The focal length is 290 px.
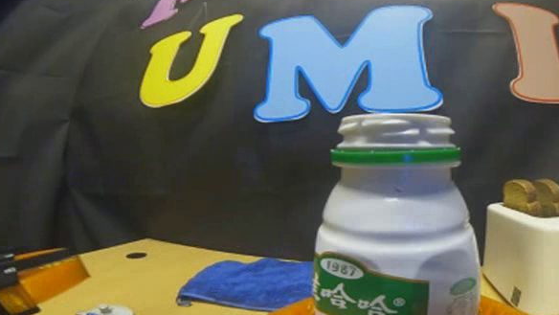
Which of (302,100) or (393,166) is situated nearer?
(393,166)

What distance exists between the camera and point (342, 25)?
522mm

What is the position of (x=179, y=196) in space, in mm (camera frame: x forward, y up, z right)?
(702, -99, -265)

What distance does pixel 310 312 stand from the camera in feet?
0.369

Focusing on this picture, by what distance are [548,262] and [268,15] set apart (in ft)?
2.395

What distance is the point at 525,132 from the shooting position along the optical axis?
374mm

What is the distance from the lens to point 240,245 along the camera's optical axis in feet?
2.029

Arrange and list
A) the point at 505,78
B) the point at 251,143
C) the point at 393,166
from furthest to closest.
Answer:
1. the point at 251,143
2. the point at 505,78
3. the point at 393,166

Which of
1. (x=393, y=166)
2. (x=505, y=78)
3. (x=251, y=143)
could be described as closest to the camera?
(x=393, y=166)

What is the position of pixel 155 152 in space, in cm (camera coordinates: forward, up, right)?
(74.3, 3.0, -35.6)

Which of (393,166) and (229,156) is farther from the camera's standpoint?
(229,156)

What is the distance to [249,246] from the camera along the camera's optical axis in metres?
0.608

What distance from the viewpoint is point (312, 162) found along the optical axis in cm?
53.7

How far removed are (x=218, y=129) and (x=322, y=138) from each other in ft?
0.800

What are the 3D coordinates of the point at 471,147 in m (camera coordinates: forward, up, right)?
(0.419, 0.029, 0.323)

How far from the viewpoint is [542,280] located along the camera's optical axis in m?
0.181

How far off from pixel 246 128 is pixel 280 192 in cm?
16.7

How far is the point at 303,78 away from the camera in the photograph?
54.9cm

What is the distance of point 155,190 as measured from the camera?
2.454 feet

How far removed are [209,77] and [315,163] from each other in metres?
0.366

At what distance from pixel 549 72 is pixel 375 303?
0.598 meters

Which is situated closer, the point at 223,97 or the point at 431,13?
the point at 431,13
